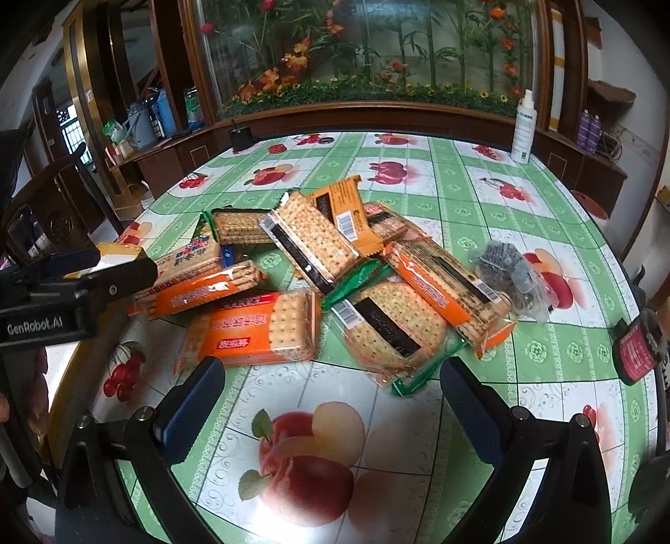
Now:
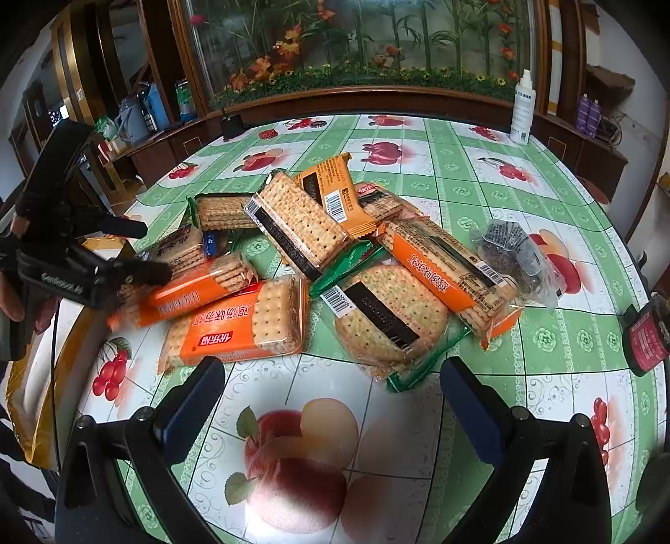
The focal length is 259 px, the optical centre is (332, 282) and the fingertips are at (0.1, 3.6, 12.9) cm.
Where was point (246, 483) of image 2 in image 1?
[259, 480]
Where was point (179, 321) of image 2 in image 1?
[197, 325]
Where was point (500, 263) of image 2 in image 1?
[495, 281]
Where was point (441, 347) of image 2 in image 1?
[440, 356]
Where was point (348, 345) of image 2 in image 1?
[356, 354]
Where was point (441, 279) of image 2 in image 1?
[442, 296]
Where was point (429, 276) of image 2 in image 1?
[430, 293]
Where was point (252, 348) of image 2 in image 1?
[268, 353]
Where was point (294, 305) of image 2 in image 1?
[307, 316]
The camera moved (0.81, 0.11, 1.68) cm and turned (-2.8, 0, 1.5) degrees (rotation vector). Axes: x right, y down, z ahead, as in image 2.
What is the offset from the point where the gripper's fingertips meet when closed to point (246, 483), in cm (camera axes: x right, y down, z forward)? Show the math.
Same point in image 1: (259, 480)
Lens distortion: too large to triangulate
Depth by eye ≈ 11.0 cm
Right of the camera ≈ -5.0 cm
Down from the camera ≈ 11.6 cm
Offset = (right, down, depth) - fingertips = (-5.0, 11.6, 11.0) - (0.1, 3.6, 12.9) = (-5.1, 8.0, -1.9) cm
Between the fingers? no
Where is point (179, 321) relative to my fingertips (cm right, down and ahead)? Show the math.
Same point in image 1: (197, 325)
Lens distortion: too large to triangulate
Depth by eye ≈ 16.7 cm
Right of the camera ≈ -11.4 cm
Down from the camera ≈ 2.9 cm
Offset = (right, down, depth) - fingertips = (-11.4, 2.9, 16.7) - (0.1, 3.6, 12.9) = (-11.5, -0.7, 3.8) cm
Between the fingers? no
